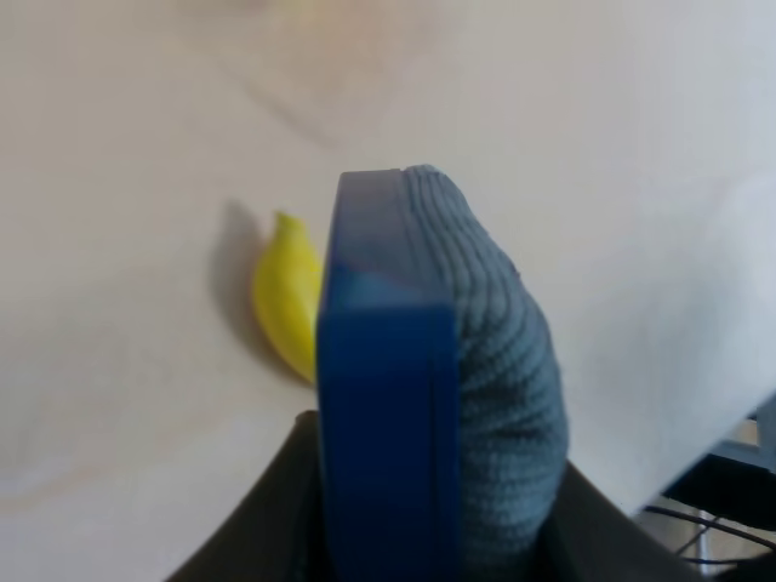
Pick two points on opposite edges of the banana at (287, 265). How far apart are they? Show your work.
True span ≈ 5.9 cm
Opposite edges: (281, 358), (291, 214)
Span in the image = sqrt((291 - 281)^2 + (358 - 214)^2) = 144 px
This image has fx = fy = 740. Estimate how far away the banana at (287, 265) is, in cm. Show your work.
Depth = focal length * true span / span in the image = 740 * 5.9 / 144 = 30.3 cm
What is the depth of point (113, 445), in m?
0.28
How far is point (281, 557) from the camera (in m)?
0.08
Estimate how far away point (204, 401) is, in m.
0.30
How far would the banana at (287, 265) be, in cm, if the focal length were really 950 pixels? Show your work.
Depth = focal length * true span / span in the image = 950 * 5.9 / 144 = 38.9 cm
